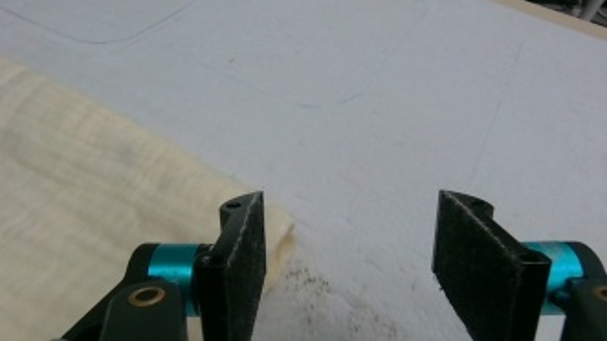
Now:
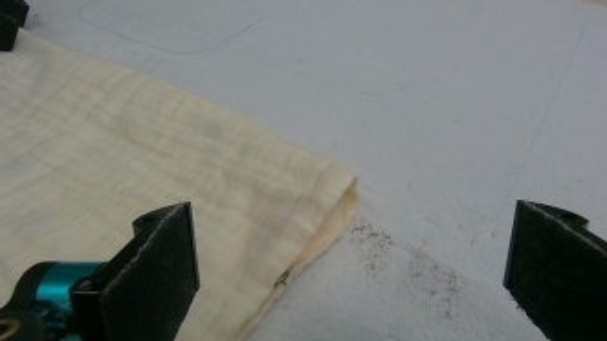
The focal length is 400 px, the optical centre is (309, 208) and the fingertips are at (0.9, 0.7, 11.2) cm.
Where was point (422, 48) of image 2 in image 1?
[365, 55]
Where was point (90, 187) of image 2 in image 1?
out of view
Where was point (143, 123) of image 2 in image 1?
[37, 141]
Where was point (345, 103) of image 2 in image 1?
[281, 118]
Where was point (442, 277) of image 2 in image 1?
[382, 330]
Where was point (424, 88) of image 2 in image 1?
[366, 103]
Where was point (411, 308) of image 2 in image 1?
out of view
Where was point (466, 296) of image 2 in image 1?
out of view
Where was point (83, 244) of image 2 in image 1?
out of view
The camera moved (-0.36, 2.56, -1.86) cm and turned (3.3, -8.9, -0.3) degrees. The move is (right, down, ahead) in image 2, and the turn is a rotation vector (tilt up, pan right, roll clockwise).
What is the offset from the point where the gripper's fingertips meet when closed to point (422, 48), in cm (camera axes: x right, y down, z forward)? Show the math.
Same point in image 1: (365, 55)
Lens distortion: small
Corrected for the turn = (365, 55) rotated by (-3.3, 8.9, 0.3) degrees = (429, 77)
Parallax in y = 77 - 48 = 29 px
Pixels from centre = 77 - 208 = -131 px
Depth = (focal length * move down - pixels from centre * move ahead) / parallax = (400 * 2.56 - (-131) * (-1.86)) / 29 = (1024 - 243.66) / 29 = 780.34 / 29 = 26.9 cm
Right of the camera = (x - centre x) * depth / focal length = (422 - 309) * 26.9 / 400 = 7.6 cm
Down from the camera = (y - centre y) * depth / focal length = (48 - 208) * 26.9 / 400 = -10.8 cm
Offset = (right, down, depth) - fingertips = (7.6, -10.8, 26.9) - (0.9, 0.7, 11.2) = (6.7, -11.5, 15.7) cm
Between the fingers? no
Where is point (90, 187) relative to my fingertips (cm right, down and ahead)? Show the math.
Same point in image 1: out of view, so can't triangulate
Depth ~ 19.0 cm
Right of the camera = (x - centre x) * depth / focal length = (90 - 309) * 19.0 / 400 = -10.4 cm
Down from the camera = (y - centre y) * depth / focal length = (187 - 208) * 19.0 / 400 = -1.0 cm
Offset = (right, down, depth) - fingertips = (-10.4, -1.0, 19.0) - (0.9, 0.7, 11.2) = (-11.3, -1.7, 7.8) cm
Between the fingers? no
